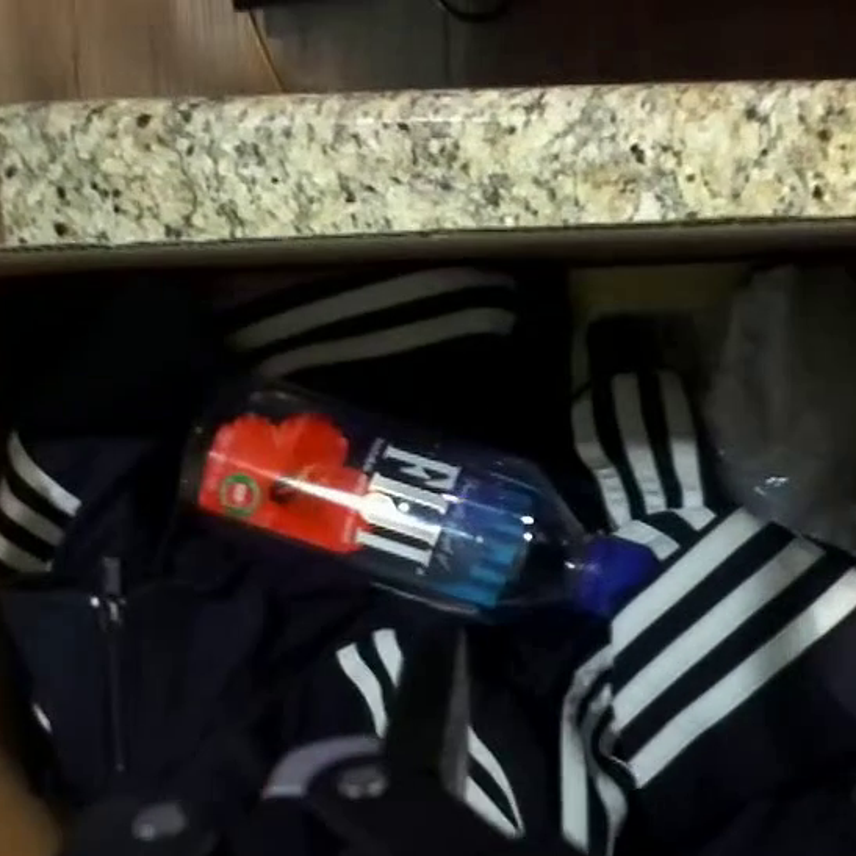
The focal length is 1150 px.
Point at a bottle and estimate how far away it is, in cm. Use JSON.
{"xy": [434, 510], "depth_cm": 41.3}
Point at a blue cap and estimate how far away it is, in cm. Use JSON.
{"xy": [615, 565], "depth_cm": 42.7}
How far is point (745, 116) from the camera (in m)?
0.509
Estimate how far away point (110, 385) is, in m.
0.452
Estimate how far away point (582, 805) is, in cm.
45.5
